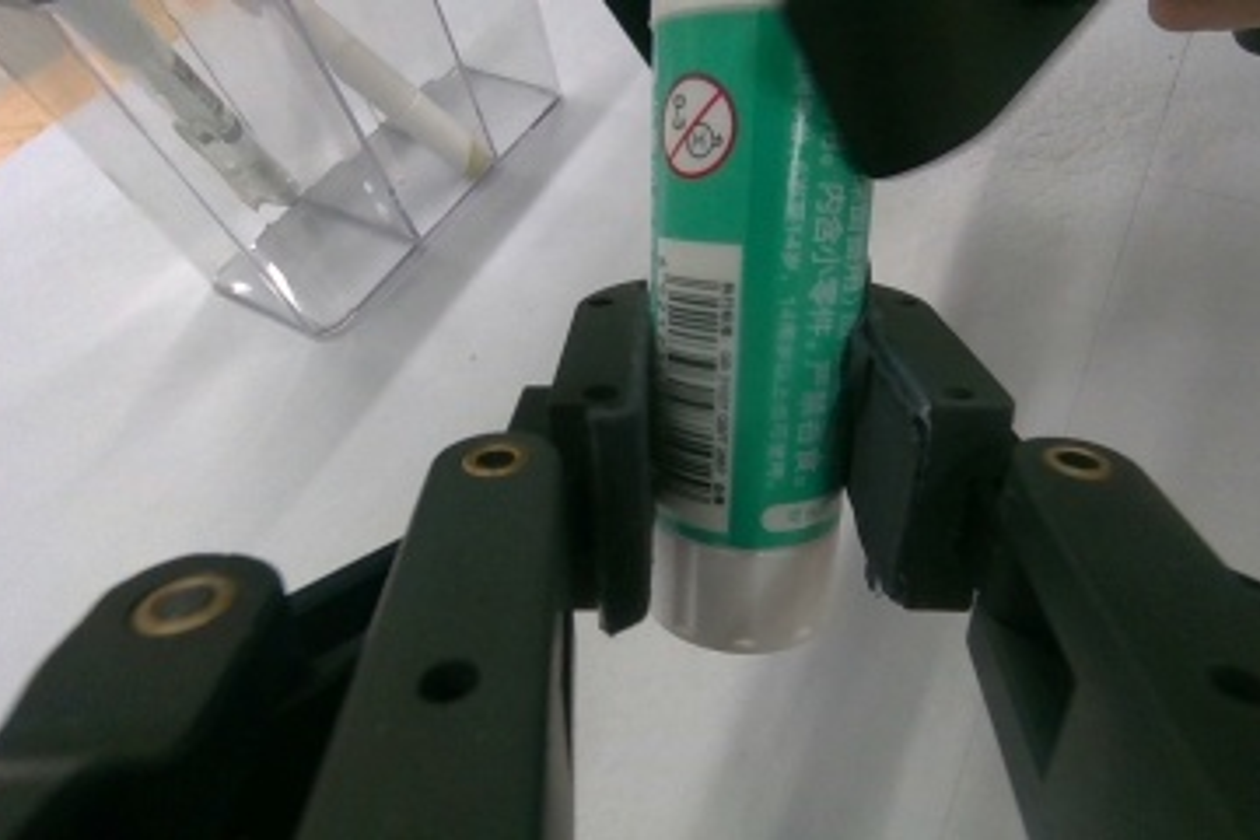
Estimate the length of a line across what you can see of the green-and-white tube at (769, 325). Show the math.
Real span ≈ 2.1 cm
Edge pixels: (656, 325), (852, 325)
Apparent span = 852 - 656 = 196 px
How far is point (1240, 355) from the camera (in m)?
0.187
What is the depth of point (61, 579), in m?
0.191
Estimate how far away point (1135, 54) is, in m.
0.255
